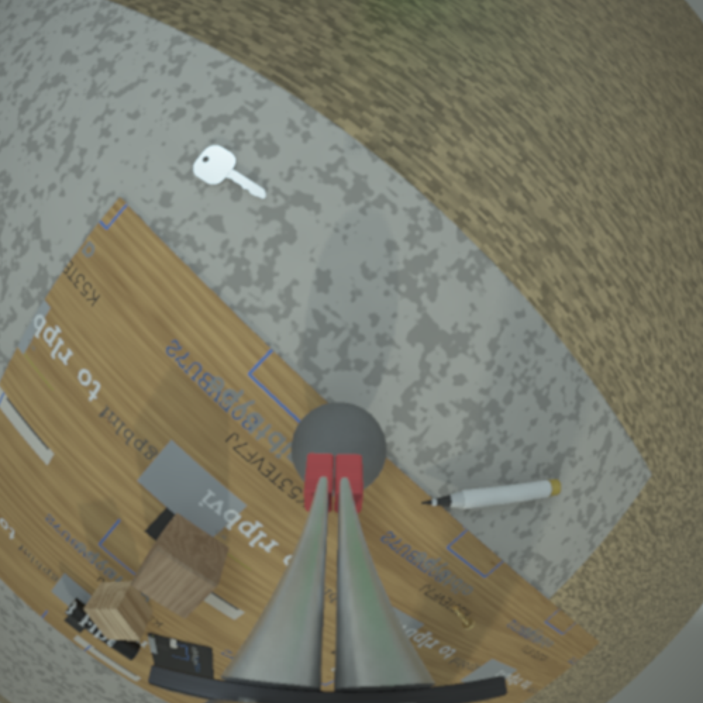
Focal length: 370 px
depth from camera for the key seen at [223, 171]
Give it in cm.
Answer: 16.9 cm.
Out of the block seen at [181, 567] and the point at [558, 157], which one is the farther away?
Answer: The point at [558, 157] is farther.
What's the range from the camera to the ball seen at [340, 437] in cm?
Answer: Somewhere near 15.1 cm.
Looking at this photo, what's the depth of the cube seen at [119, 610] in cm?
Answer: About 16.0 cm from the camera.
